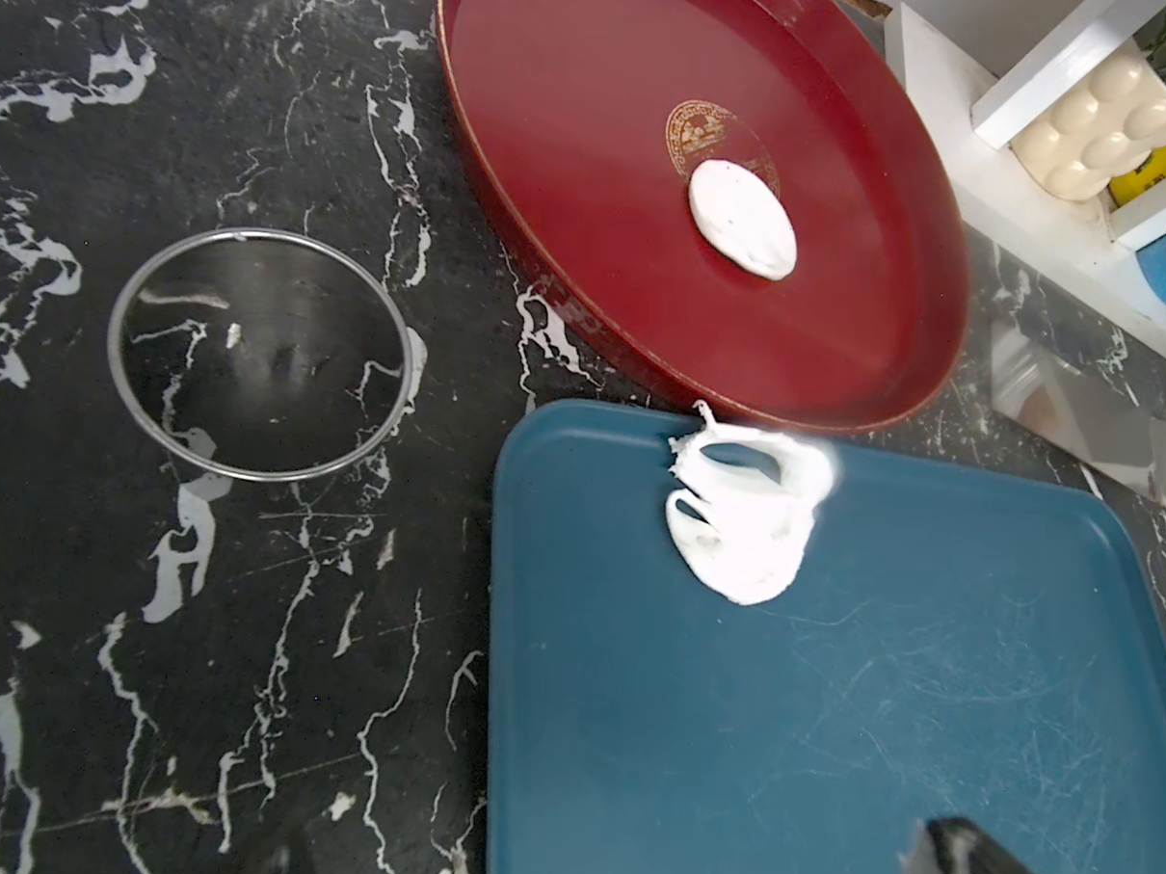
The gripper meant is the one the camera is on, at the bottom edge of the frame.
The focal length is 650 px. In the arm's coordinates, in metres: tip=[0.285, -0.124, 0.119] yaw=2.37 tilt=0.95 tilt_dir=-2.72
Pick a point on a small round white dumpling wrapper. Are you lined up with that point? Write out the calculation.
Small round white dumpling wrapper: pixel (738, 214)
Where the gripper would land if it went straight down: (442, 812)
Gap right in the image ~ 0.118 m
Gap up in the image ~ 0.250 m
Image right, in the arm's axes = (cos(yaw), sin(yaw)) = (cos(2.37), sin(2.37)) = (-0.717, 0.697)
Image up, in the arm's axes = (-sin(yaw), cos(yaw)) = (-0.697, -0.717)
Move = gap right * image right + gap up * image up = 0.118 * (-0.717, 0.697) + 0.250 * (-0.697, -0.717) = (-0.259, -0.097) m
Target = tip + move = (0.285, -0.124) + (-0.259, -0.097) = (0.026, -0.221) m
Length of the move = sqrt((-0.259)**2 + (-0.097)**2) = 0.277 m
Lined up (within 0.02 m)? 0.277 >= 0.02, so no
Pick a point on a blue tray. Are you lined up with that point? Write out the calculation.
Blue tray: pixel (726, 752)
Where the gripper would land if it went straight down: (442, 812)
Gap right in the image ~ 0.096 m
Gap up in the image ~ 0.016 m
Image right, in the arm's axes = (cos(yaw), sin(yaw)) = (cos(2.37), sin(2.37)) = (-0.717, 0.697)
Image up, in the arm's axes = (-sin(yaw), cos(yaw)) = (-0.697, -0.717)
Move = gap right * image right + gap up * image up = 0.096 * (-0.717, 0.697) + 0.016 * (-0.697, -0.717) = (-0.080, 0.055) m
Target = tip + move = (0.285, -0.124) + (-0.080, 0.055) = (0.205, -0.069) m
Length of the move = sqrt((-0.080)**2 + 0.055**2) = 0.097 m
Lined up (within 0.02 m)? 0.097 >= 0.02, so no
